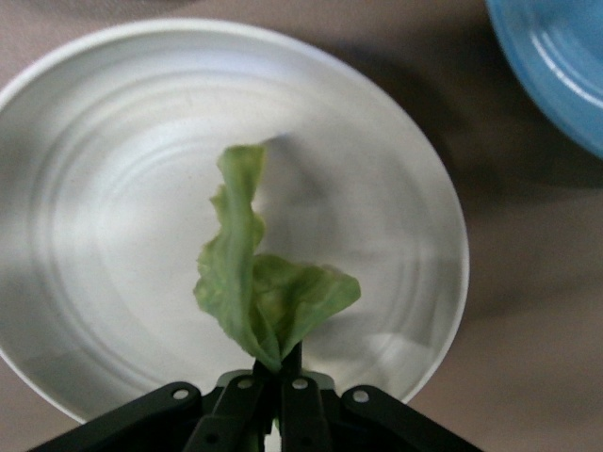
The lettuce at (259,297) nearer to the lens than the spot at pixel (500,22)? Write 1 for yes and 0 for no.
0
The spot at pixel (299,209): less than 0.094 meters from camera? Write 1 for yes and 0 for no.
0
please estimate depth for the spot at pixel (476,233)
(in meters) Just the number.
0.160
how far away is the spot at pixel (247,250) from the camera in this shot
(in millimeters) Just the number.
128
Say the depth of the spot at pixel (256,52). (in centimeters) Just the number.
11.4
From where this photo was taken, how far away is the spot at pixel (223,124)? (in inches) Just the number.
5.4
